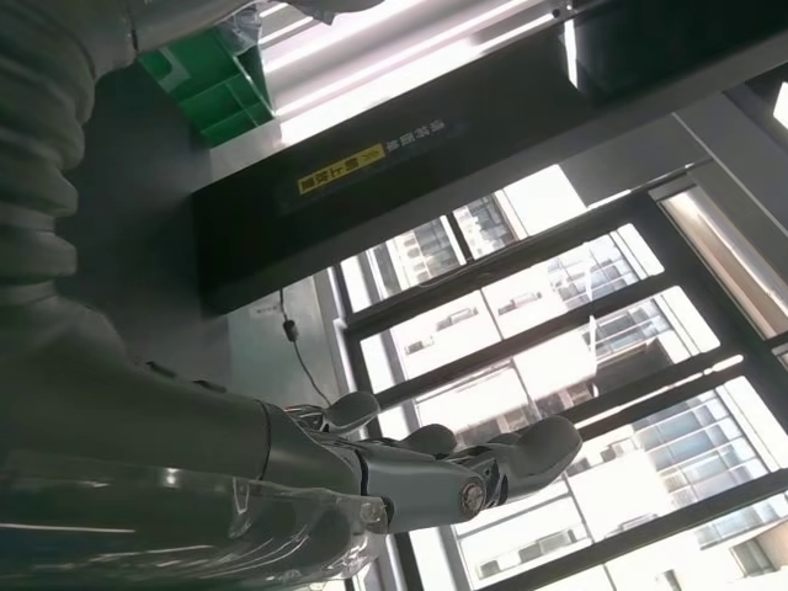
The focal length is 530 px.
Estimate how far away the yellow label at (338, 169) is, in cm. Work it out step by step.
Real size ≈ 8.5 cm
Opposite edges: (299, 188), (383, 149)
Size in the image = √((383 - 299)² + (188 - 149)²) = 93 px
Distance = focal length · real size / size in the image = 530 · 8.5 / 93 = 48.4 cm
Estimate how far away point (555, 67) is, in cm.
47.4
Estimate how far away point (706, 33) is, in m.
0.447
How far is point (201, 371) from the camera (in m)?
0.429
